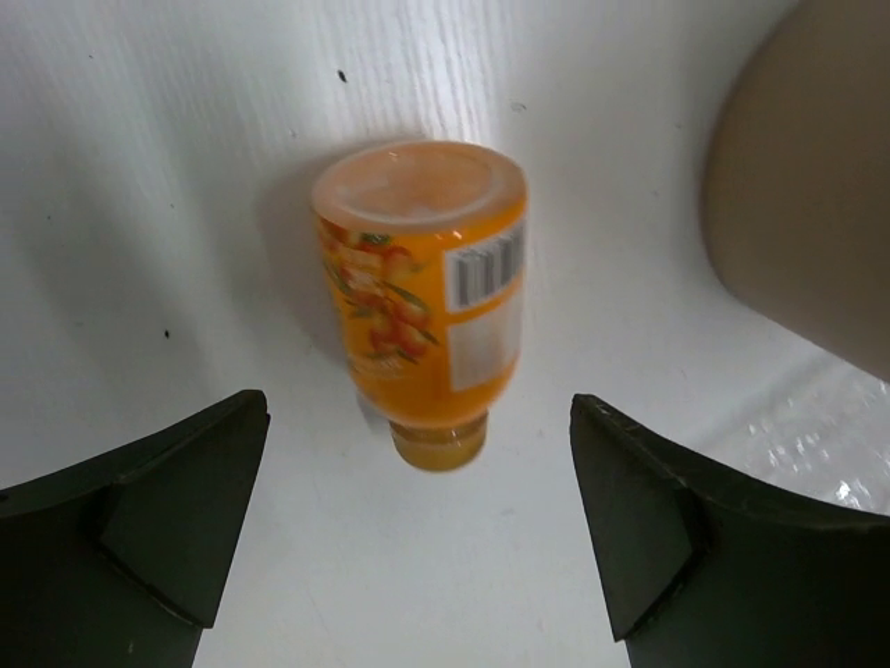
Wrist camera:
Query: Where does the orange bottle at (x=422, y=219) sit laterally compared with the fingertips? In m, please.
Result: right: 0.002m
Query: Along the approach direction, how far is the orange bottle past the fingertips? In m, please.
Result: 0.035m
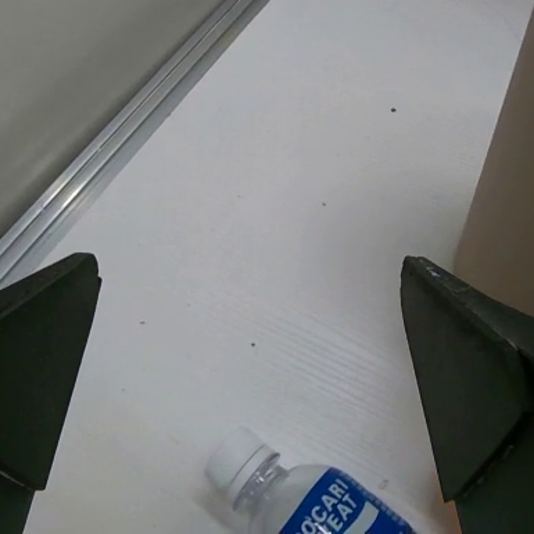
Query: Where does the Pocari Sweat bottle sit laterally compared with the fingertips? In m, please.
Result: right: 0.024m
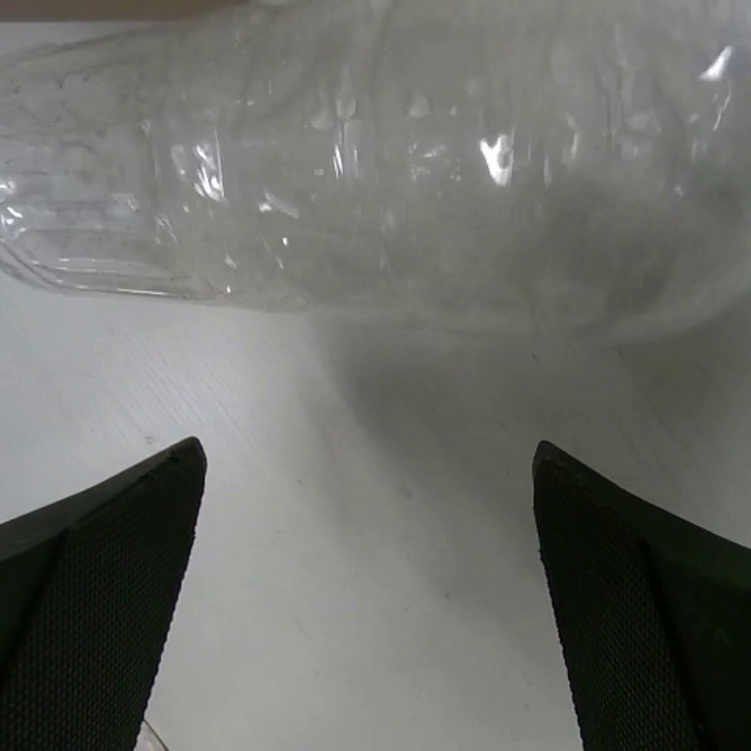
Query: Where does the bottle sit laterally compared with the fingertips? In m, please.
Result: right: 0.049m
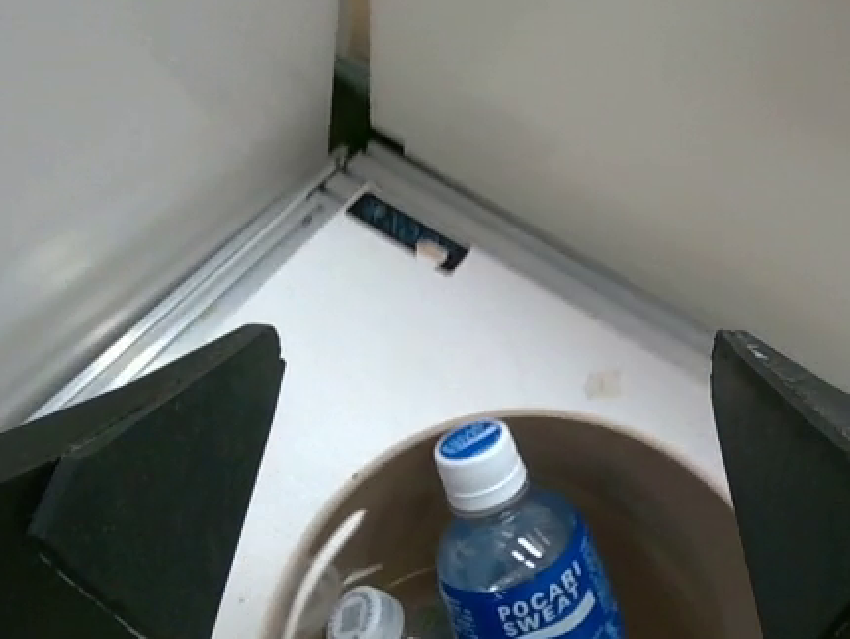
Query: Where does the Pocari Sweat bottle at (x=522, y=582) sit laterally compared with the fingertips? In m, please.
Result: right: 0.007m
